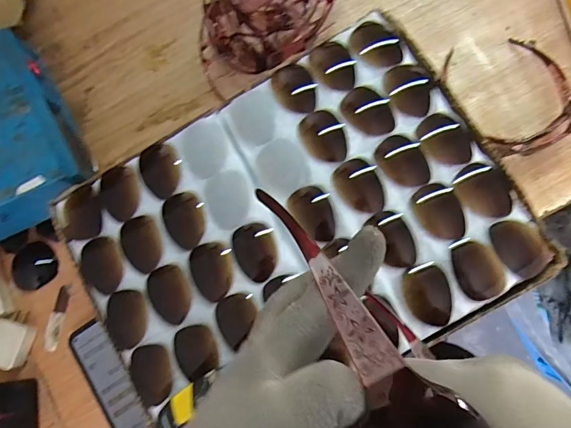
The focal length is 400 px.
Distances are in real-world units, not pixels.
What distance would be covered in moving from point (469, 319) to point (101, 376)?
1.486 feet

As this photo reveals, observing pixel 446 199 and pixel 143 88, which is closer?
pixel 446 199

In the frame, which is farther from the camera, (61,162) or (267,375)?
(61,162)

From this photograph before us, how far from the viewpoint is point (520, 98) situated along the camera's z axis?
1.699ft

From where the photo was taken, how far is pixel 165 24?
0.628m

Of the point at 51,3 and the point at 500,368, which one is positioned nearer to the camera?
the point at 500,368

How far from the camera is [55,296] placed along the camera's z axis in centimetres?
56.3

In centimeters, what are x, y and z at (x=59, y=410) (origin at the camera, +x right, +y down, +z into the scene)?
(-29.3, 25.5, 53.2)

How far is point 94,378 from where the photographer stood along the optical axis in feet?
1.720

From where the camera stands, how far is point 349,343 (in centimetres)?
15.9

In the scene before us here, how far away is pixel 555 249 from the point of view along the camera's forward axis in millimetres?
380

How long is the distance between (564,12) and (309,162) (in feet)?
1.328

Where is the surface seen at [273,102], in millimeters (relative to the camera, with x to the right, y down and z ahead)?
(-12, -121, 440)

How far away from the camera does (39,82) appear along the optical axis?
0.538 meters

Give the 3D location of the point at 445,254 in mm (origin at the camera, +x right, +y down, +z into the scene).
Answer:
(156, 40, 387)

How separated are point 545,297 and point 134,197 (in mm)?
677

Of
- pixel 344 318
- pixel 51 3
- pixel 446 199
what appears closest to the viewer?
pixel 344 318

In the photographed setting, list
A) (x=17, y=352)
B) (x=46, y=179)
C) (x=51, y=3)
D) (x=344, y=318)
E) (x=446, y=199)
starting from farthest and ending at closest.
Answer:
(x=51, y=3) → (x=17, y=352) → (x=46, y=179) → (x=446, y=199) → (x=344, y=318)

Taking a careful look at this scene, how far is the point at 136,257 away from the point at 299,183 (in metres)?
0.188

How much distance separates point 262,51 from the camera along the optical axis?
52.8cm

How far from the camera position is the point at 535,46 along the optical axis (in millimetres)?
527

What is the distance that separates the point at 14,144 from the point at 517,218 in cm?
56.1

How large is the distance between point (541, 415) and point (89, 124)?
2.005 feet
